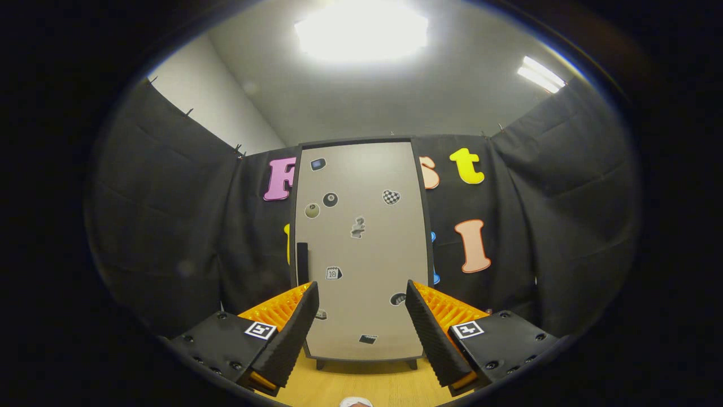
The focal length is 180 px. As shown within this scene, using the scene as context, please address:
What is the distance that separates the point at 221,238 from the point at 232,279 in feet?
1.015

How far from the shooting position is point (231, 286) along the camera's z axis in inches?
32.87

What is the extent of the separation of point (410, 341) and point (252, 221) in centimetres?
111.0

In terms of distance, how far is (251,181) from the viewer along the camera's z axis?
1107 mm

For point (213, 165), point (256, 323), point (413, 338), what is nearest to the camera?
point (256, 323)

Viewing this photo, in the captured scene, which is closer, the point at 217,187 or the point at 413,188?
the point at 413,188

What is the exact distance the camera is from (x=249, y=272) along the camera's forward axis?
35.35 inches

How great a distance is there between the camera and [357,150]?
1.755 feet

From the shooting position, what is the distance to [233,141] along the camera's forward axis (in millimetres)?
1325

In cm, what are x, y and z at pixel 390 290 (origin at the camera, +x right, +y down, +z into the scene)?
(6.1, 23.3, 42.9)

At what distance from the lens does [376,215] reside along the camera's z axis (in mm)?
480

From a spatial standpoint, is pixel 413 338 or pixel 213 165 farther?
pixel 213 165

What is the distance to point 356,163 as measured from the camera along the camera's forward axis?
0.523m

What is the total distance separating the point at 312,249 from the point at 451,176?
877mm

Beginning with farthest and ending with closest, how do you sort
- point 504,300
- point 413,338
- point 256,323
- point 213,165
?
1. point 213,165
2. point 504,300
3. point 413,338
4. point 256,323

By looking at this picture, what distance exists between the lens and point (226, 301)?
0.773 meters

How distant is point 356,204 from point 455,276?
704mm

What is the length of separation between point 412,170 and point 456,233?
56.5cm

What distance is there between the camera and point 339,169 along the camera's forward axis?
52.2 cm

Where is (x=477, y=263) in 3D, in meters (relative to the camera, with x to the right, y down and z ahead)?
(0.563, 0.304, 0.786)

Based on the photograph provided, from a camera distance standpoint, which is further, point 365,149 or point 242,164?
point 242,164

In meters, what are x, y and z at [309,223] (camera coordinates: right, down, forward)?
(-0.154, 0.037, 0.484)

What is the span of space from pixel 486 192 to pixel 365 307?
2.945 ft
